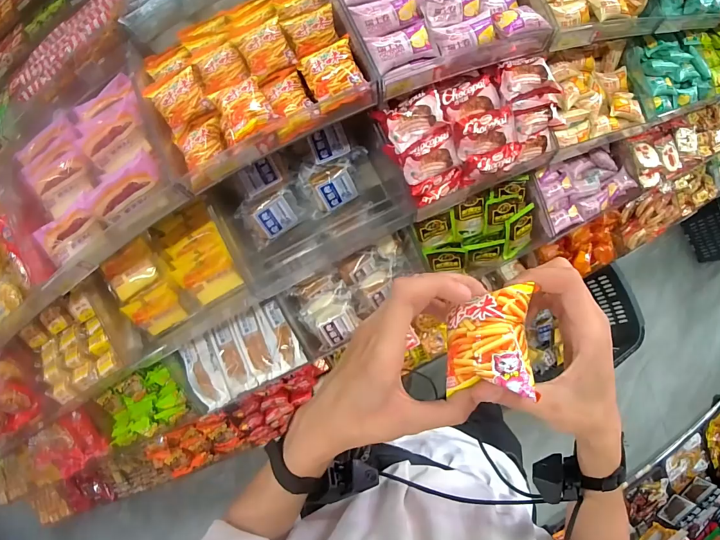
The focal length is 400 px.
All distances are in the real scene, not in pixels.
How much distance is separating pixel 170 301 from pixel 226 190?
23.2cm

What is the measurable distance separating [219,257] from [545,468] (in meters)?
0.626

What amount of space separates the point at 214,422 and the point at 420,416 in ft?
2.674

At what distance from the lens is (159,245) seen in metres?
0.700

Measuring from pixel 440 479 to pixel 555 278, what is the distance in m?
0.311

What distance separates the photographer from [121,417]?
817 millimetres

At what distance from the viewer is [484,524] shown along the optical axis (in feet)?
1.079

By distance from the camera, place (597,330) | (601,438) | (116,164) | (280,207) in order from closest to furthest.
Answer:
1. (597,330)
2. (601,438)
3. (116,164)
4. (280,207)

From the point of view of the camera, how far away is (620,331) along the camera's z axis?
1.253 metres

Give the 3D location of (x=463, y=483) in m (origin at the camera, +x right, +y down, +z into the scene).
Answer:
(0.124, 0.264, 0.429)

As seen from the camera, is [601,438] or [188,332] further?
[188,332]

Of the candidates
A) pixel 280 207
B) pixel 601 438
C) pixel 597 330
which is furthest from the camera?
pixel 280 207

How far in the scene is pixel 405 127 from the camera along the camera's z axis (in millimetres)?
562

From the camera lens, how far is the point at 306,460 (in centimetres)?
29.9

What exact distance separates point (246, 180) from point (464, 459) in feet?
1.868

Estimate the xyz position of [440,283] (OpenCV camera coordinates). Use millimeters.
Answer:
(50, 8, 244)

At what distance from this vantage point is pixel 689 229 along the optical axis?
1.605 metres

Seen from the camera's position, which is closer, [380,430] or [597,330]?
[597,330]

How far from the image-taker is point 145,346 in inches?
29.84

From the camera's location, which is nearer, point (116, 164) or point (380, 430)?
point (380, 430)

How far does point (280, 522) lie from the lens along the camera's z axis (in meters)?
0.356

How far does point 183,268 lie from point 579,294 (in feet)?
2.189

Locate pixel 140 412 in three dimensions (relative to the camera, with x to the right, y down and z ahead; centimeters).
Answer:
(-53.4, 32.4, 80.0)
